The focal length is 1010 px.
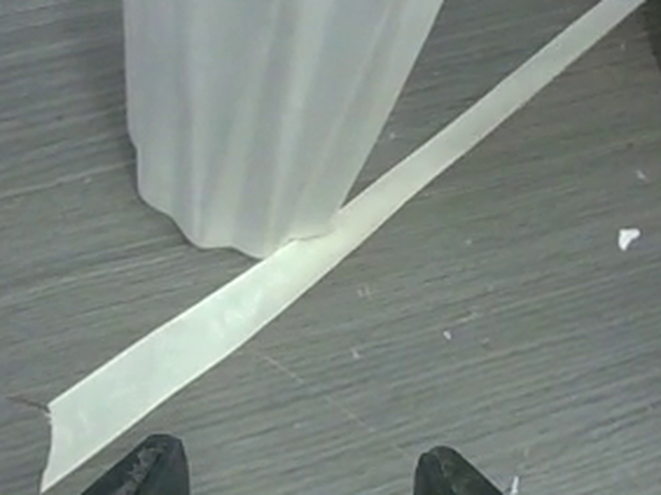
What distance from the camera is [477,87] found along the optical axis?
0.40 m

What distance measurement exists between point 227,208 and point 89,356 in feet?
0.23

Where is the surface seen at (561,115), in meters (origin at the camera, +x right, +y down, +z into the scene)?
(0.089, -0.050, 0.399)

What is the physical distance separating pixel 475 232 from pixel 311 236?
6.2cm

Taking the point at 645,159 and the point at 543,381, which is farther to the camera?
the point at 645,159

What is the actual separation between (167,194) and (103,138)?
0.04m

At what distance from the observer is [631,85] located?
41.0cm

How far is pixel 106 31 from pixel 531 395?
0.20 m

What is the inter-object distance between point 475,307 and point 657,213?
85 millimetres

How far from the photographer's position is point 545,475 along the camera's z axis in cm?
34.9

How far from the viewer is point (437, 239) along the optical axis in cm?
37.2

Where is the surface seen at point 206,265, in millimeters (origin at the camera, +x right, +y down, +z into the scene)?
(-43, 7, 353)

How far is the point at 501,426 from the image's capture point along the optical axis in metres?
0.35

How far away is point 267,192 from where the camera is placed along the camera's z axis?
30.1 centimetres

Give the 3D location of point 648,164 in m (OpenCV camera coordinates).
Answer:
(0.123, -0.031, 0.399)

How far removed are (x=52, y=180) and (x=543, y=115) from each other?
0.19 meters

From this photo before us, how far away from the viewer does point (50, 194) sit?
1.153ft

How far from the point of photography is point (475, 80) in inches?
15.64

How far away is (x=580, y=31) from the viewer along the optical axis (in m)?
0.41
